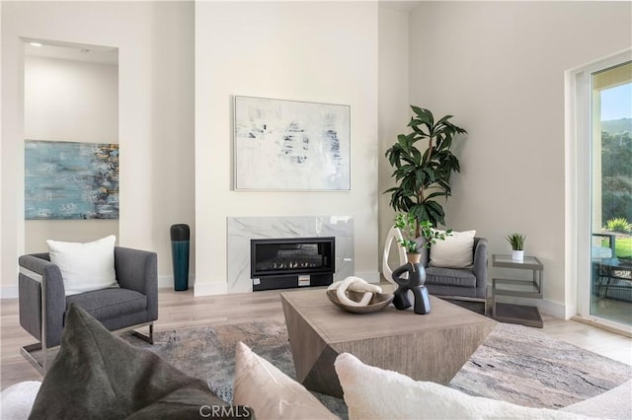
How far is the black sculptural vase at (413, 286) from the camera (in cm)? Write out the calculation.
Opposite edges: (418, 262), (418, 314)
Physical size ≈ 29.9 cm
Size in the image = 314 - 262 = 52 px
Focal length ≈ 360 px
Distance = focal length × physical size / size in the image = 360 × 29.9 / 52 = 207.0 cm
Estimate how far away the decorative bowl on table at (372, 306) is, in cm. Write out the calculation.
Opposite edges: (326, 296), (392, 300)
Physical size ≈ 37.6 cm
Size in the image = √((392 - 326)² + (300 - 296)²) = 66 px
Distance = focal length × physical size / size in the image = 360 × 37.6 / 66 = 205.1 cm
